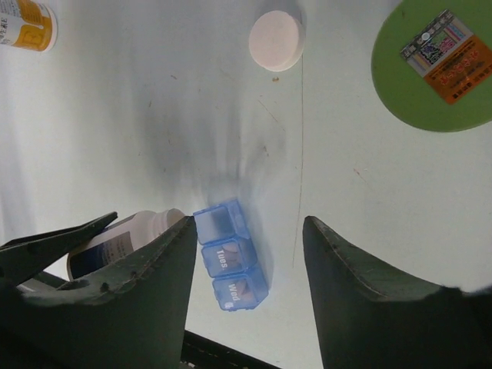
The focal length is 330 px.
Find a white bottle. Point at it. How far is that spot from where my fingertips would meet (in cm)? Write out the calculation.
Where the fingertips would meet: pixel (249, 224), depth ~ 14.9 cm
White bottle: pixel (131, 234), depth ~ 22.2 cm
Ahead = object depth - fingertip depth = 22.2 - 14.9 = 7.3 cm
Right of the fingertips ~ -8.0 cm
Down from the fingertips ~ 1.5 cm
Distance = sqrt(ahead**2 + right**2 + down**2) = sqrt(7.3**2 + (-8.0)**2 + 1.5**2) = 10.9 cm
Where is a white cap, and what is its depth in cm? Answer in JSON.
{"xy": [276, 38], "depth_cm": 23.1}
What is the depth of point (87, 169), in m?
0.368
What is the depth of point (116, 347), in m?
0.063
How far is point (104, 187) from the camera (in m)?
0.358
